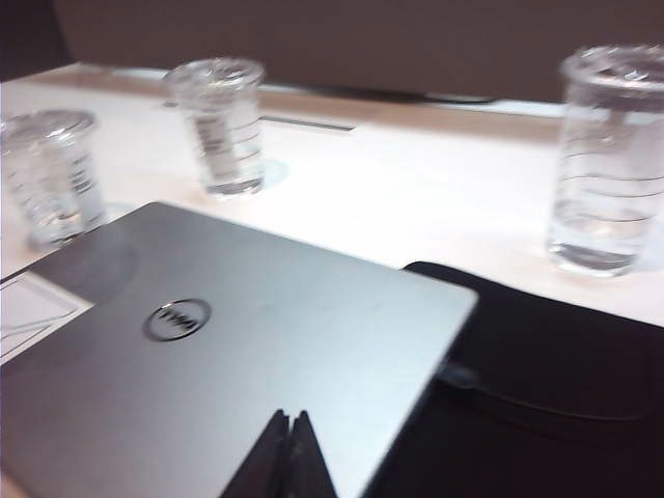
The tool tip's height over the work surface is fourteen centimetres.
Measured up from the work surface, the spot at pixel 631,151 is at ten centimetres.
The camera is twenty-three centimetres above the work surface.
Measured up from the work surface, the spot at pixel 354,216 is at zero centimetres.
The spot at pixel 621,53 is fifteen centimetres above the work surface.
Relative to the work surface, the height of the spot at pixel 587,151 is ten centimetres.
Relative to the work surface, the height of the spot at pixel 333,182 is zero centimetres.
